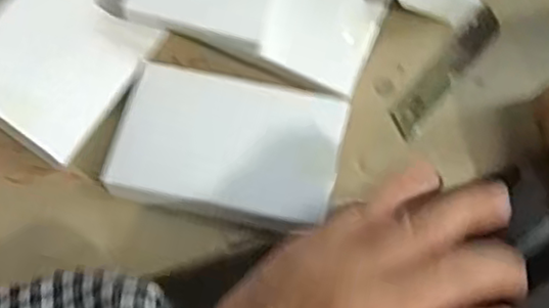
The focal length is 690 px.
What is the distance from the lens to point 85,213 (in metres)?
0.345

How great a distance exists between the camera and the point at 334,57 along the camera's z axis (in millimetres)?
359

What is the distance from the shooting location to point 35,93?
1.111ft

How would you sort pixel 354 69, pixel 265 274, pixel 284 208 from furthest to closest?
1. pixel 354 69
2. pixel 284 208
3. pixel 265 274

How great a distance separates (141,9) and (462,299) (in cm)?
19.9

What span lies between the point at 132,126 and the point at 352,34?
0.125 m

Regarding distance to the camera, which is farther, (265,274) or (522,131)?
(522,131)

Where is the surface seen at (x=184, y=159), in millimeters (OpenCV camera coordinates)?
(-45, 3, 339)

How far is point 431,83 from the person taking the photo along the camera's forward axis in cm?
38.4

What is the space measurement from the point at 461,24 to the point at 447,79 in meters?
0.039

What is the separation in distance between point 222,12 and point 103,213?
0.385 ft

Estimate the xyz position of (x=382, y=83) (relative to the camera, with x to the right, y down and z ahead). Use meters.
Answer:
(0.060, -0.039, 0.382)

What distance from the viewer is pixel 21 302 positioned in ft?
0.947

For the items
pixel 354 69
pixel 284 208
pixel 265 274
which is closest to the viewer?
pixel 265 274

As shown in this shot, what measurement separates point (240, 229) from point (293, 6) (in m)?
0.119

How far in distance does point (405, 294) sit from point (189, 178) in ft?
0.428

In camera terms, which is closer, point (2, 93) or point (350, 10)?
point (2, 93)

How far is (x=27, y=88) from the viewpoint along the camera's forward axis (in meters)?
0.337

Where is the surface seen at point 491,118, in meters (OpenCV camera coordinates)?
(0.118, -0.020, 0.375)

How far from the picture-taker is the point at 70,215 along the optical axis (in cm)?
34.4

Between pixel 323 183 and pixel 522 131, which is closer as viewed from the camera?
pixel 323 183

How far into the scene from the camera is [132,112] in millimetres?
351

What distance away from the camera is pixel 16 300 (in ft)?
0.951
